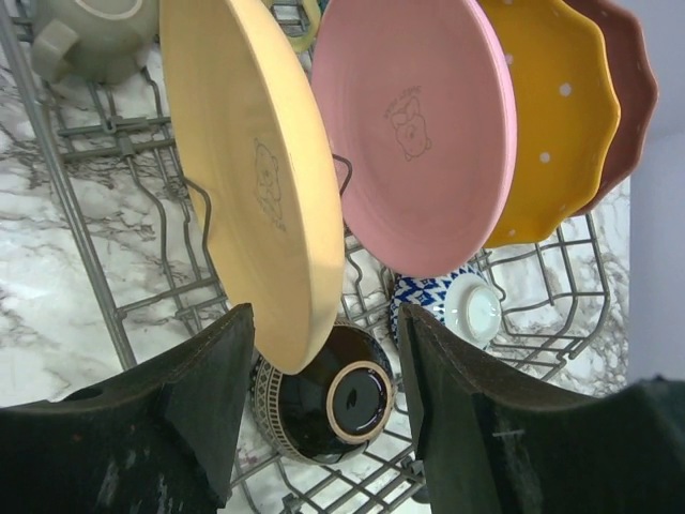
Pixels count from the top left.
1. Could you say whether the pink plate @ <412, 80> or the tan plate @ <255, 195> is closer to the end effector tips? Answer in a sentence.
Among the pink plate @ <412, 80> and the tan plate @ <255, 195>, the end effector's fingertips are closer to the tan plate.
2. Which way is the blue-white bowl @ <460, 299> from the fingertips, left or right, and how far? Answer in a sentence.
Measured sideways from the fingers, the position of the blue-white bowl @ <460, 299> is 4.1 inches to the right.
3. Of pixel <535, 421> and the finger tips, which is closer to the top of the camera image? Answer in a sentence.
The finger tips are nearer the top of the camera image than pixel <535, 421>.
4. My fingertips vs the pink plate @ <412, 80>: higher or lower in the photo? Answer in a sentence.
In the photo, the fingertips appear lower than the pink plate @ <412, 80>.
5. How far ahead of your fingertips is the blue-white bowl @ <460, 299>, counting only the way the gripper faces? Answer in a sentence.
To be level with the blue-white bowl @ <460, 299>, the gripper must still advance 4.8 inches.
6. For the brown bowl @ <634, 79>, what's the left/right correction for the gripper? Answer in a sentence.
For the fingers to line up with the brown bowl @ <634, 79>, the hand should shift 8.3 inches to the right.
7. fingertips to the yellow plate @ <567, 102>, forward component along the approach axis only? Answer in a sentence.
In the pointing direction, the distance still to close between the jaws and the yellow plate @ <567, 102> is 7.2 inches.
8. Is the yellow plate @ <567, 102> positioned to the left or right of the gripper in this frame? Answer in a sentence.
To bring the tool in line with the yellow plate @ <567, 102>, nudge it right.
